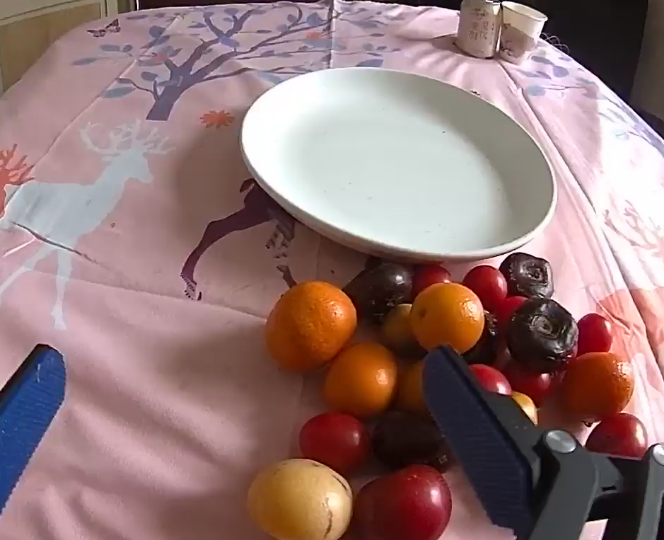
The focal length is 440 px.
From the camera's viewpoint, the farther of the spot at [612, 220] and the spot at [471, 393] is the spot at [612, 220].
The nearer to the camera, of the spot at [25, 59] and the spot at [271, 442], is the spot at [271, 442].
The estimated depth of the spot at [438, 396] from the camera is 0.105 meters.
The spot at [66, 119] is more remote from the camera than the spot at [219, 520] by 0.204 meters.
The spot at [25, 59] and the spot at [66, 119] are 1.072 meters apart.
